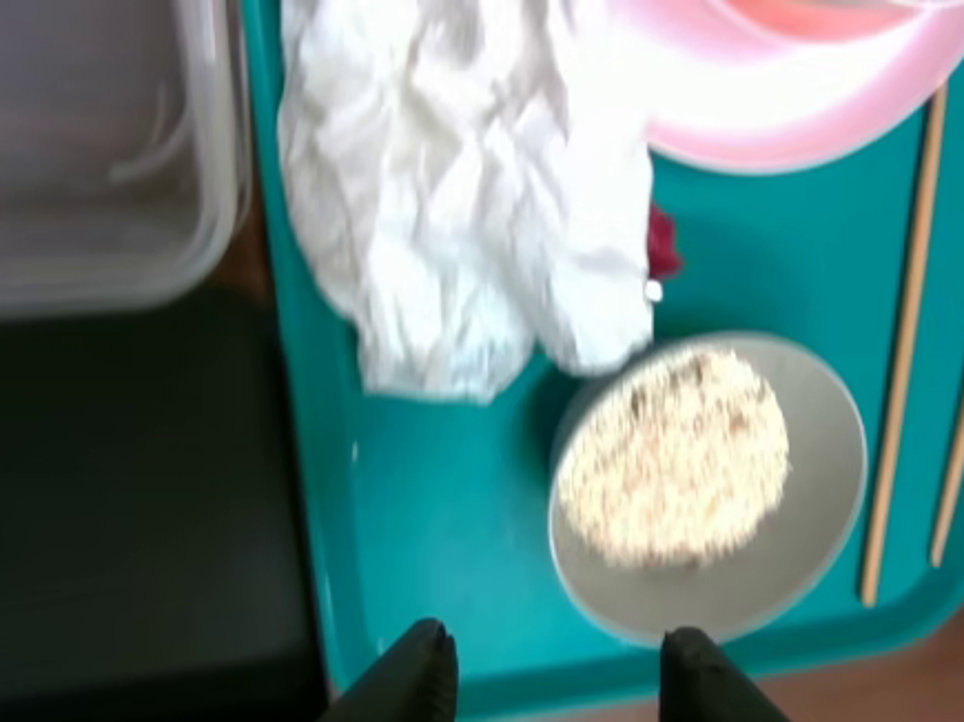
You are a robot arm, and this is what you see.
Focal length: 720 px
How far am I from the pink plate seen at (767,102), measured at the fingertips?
approximately 22.0 cm
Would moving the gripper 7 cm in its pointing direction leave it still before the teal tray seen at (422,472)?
yes
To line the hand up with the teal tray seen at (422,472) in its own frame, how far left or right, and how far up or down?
left 5.2 cm / down 7.2 cm
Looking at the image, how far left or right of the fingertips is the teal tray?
left 5.2 cm
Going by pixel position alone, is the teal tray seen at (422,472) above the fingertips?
yes
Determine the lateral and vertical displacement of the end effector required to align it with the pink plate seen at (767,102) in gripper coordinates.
right 7.2 cm / up 5.5 cm
